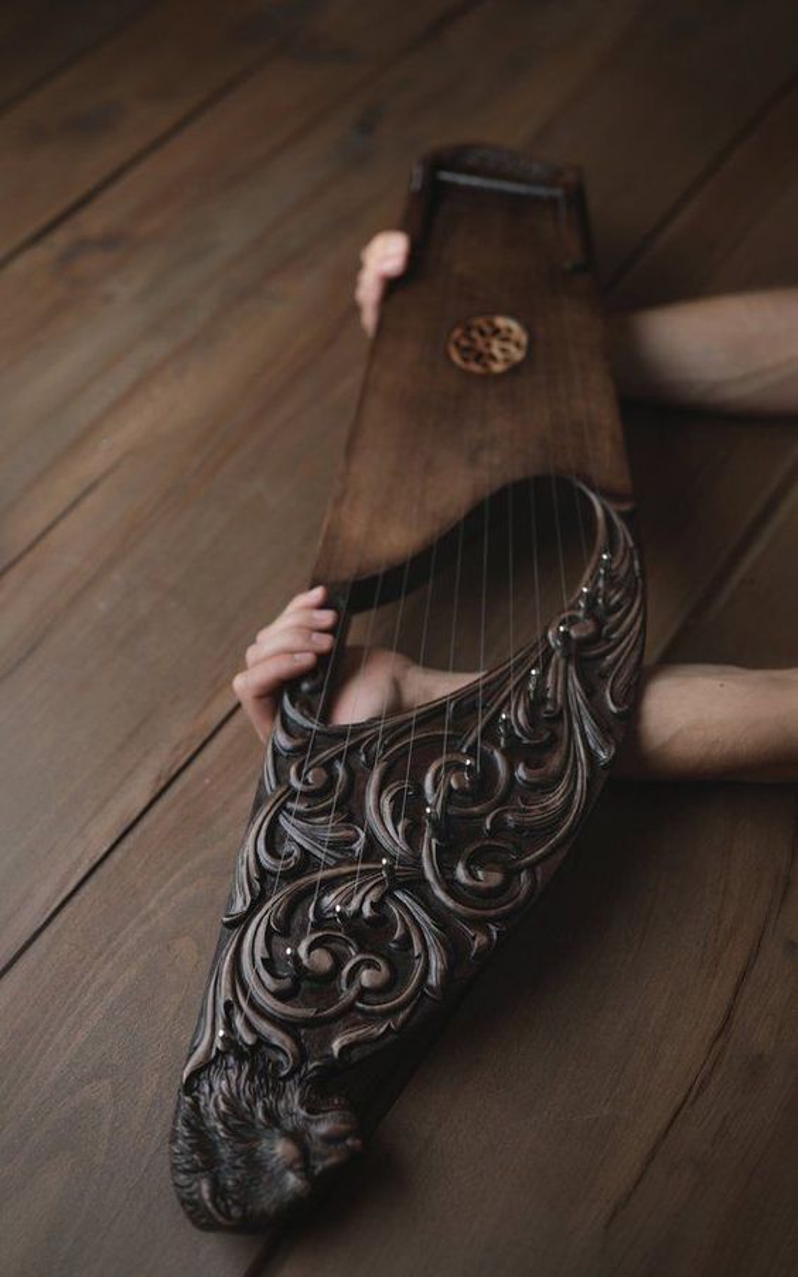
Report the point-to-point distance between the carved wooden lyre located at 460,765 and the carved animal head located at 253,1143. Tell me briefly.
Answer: Roughly 27.7 cm.
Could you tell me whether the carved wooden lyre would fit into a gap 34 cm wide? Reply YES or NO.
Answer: YES
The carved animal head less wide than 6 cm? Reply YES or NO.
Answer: NO
